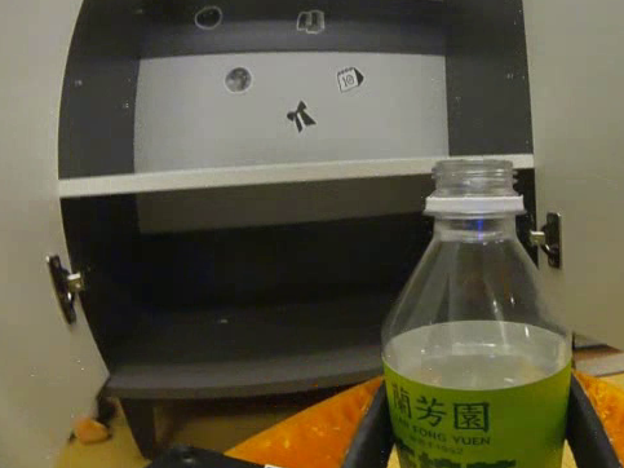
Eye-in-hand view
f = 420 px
Compare the spot at (284,378) with the cabinet @ (302,48): which one is closer to the camera?
Answer:
the spot at (284,378)
Tell me if the spot at (535,316) is farther away than the spot at (582,133).
Answer:
nope
From the camera, how far is the tea bottle @ (476,371)? Round it. Don't use digits.
Answer:
ten centimetres
How far is the cabinet @ (302,48) away from the tea bottle @ (476,371)? Round it. Don't use digits.
Answer:
sixty-five centimetres
How far is the spot at (535,316) located from the spot at (309,1)? Round it. Don't use digits.
Answer:
sixty-eight centimetres
What's the as-the-crow-flies distance from the spot at (469,78) to the spot at (239,321)? Round it. Don't use digits.
Answer:
fifty-one centimetres
